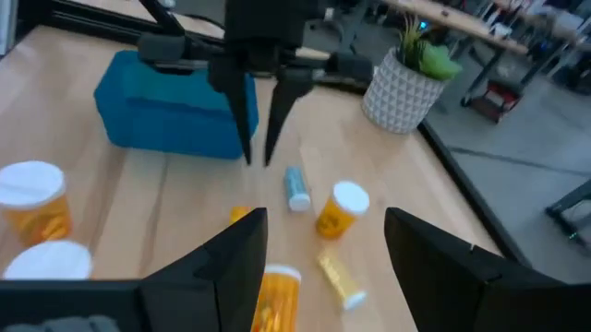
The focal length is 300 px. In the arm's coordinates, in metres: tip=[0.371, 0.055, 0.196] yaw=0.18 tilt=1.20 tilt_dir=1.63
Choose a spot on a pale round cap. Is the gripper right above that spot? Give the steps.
Pale round cap: at (352, 197)
Where the gripper would land: below the picture
Error right in the picture: about 0.097 m
Error up in the picture: about 0.158 m
Picture right, in the arm's axes = (cos(yaw), sin(yaw)) = (cos(0.18), sin(0.18)) = (0.984, 0.179)
Picture up, in the arm's axes = (-sin(yaw), cos(yaw)) = (-0.179, 0.984)
Move = error right * picture right + error up * picture up = 0.097 * (0.984, 0.179) + 0.158 * (-0.179, 0.984) = (0.067, 0.173) m
Target = tip + move = (0.371, 0.055) + (0.067, 0.173) = (0.438, 0.228) m
Distance to move = sqrt(0.067^2 + 0.173^2) = 0.186 m
Lined up (within 0.02 m)? 0.186 >= 0.02, so no
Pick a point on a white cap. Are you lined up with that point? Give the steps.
White cap: at (58, 259)
Where the gripper would land: below the picture
Error right in the picture: about -0.138 m
Error up in the picture: about 0.037 m
Picture right, in the arm's axes = (cos(yaw), sin(yaw)) = (cos(0.18), sin(0.18)) = (0.984, 0.179)
Picture up, in the arm's axes = (-sin(yaw), cos(yaw)) = (-0.179, 0.984)
Move = error right * picture right + error up * picture up = -0.138 * (0.984, 0.179) + 0.037 * (-0.179, 0.984) = (-0.142, 0.012) m
Target = tip + move = (0.371, 0.055) + (-0.142, 0.012) = (0.229, 0.067) m
Distance to move = sqrt((-0.142)^2 + 0.012^2) = 0.143 m
Lined up (within 0.02 m)? 0.143 >= 0.02, so no
